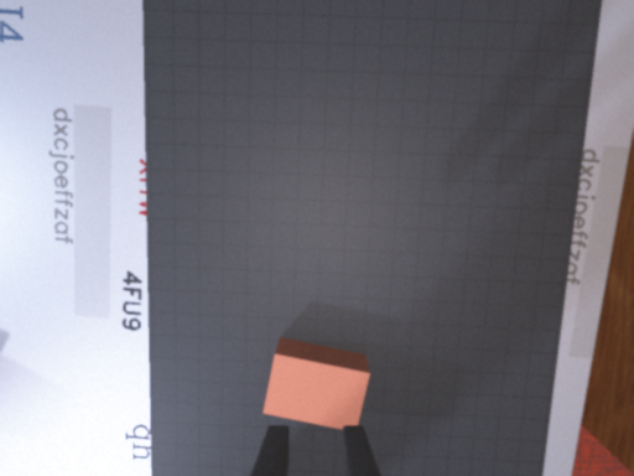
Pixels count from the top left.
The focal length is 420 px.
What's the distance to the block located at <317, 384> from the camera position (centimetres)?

20.8

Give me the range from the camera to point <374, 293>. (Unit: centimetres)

22.4

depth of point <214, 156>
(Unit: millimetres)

216

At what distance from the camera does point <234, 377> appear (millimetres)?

233

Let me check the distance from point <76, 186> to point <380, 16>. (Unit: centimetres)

18.0

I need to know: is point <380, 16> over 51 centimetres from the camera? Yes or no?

No

